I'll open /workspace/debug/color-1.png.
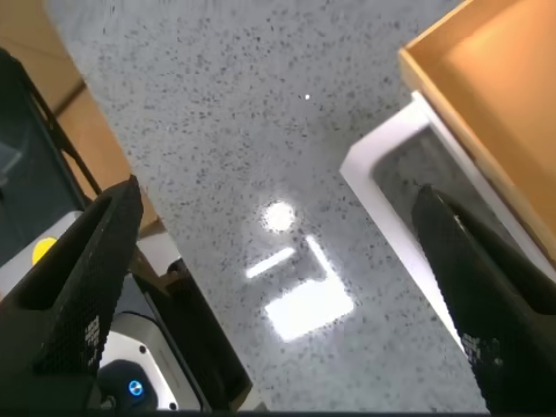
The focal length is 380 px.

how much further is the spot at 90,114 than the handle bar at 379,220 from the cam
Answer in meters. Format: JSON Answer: {"estimate_m": 1.066}
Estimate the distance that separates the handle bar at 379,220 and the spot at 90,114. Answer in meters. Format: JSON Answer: {"estimate_m": 1.328}
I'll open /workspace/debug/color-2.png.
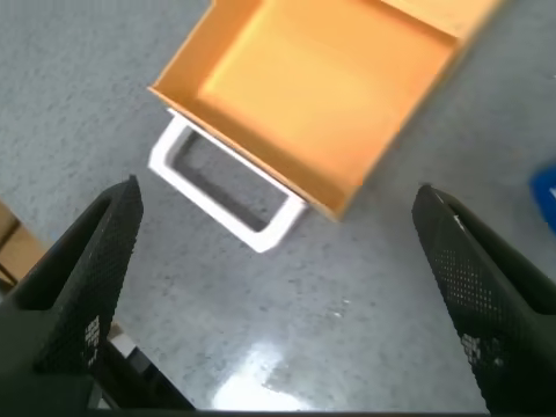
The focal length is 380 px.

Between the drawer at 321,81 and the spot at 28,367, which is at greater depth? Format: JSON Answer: {"estimate": "drawer at 321,81"}
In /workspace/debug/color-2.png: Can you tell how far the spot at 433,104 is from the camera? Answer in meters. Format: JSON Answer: {"estimate_m": 0.339}
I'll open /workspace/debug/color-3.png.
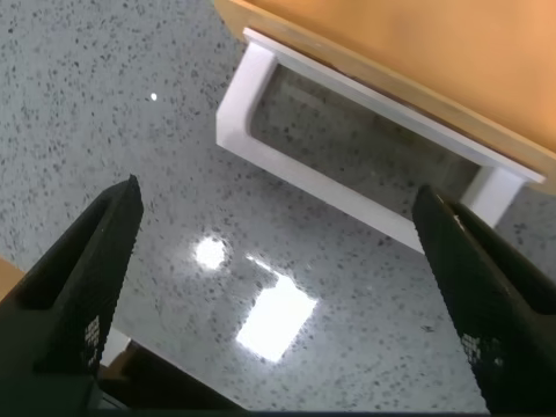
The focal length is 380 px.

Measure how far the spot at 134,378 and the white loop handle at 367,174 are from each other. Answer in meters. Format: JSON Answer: {"estimate_m": 0.276}
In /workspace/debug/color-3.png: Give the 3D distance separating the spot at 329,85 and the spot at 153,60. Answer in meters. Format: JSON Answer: {"estimate_m": 0.110}
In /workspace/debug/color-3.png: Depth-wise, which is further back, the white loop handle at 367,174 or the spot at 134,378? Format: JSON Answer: {"estimate": "spot at 134,378"}
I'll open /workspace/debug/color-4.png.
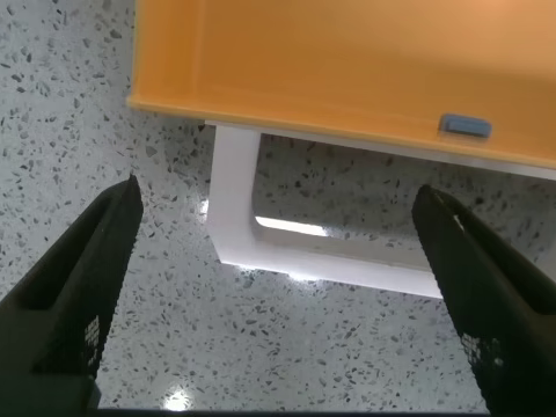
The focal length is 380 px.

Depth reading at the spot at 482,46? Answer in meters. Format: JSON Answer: {"estimate_m": 0.146}
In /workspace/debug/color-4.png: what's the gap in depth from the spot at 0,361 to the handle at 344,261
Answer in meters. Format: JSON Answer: {"estimate_m": 0.076}
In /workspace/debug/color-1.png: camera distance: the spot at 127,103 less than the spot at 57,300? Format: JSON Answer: {"estimate": false}
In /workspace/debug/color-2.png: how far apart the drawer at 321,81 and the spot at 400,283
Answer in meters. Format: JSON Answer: {"estimate_m": 0.194}
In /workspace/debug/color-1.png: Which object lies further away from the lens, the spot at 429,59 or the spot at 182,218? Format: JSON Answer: {"estimate": "spot at 182,218"}
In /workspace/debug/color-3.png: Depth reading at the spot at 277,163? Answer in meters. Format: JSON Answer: {"estimate_m": 0.192}
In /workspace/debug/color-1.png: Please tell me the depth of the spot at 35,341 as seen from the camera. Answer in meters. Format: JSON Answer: {"estimate_m": 0.066}
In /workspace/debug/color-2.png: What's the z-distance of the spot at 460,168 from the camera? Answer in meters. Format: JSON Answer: {"estimate_m": 0.326}
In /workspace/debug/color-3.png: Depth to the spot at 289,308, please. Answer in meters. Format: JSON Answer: {"estimate_m": 0.236}
